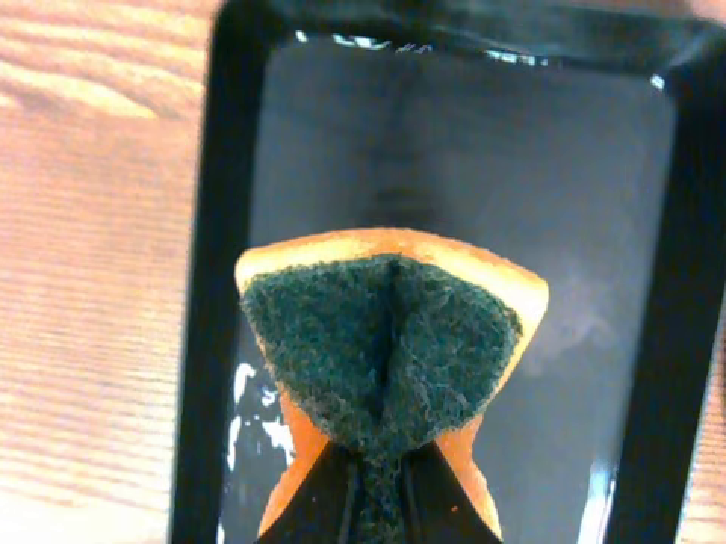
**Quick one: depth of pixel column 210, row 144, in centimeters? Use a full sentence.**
From where the picture was taken, pixel column 210, row 144 is about 18.6 centimetres away.

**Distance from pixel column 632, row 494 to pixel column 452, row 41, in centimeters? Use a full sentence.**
As the crow flies, pixel column 452, row 41 to pixel column 632, row 494 is 20.4 centimetres.

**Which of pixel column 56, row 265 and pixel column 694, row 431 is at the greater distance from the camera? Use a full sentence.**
Looking at pixel column 56, row 265 and pixel column 694, row 431, the one further back is pixel column 56, row 265.

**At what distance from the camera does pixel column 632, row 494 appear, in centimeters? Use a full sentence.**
By my estimate, pixel column 632, row 494 is 20.2 centimetres from the camera.

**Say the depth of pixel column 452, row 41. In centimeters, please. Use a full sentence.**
The estimated depth of pixel column 452, row 41 from the camera is 19.7 centimetres.

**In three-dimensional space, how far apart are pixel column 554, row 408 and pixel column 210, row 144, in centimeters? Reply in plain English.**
Straight-line distance, pixel column 554, row 408 to pixel column 210, row 144: 18.0 centimetres.

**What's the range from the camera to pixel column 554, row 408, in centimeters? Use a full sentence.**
The scene depth at pixel column 554, row 408 is 21.2 centimetres.

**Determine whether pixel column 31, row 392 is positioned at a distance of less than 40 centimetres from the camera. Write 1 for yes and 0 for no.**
1

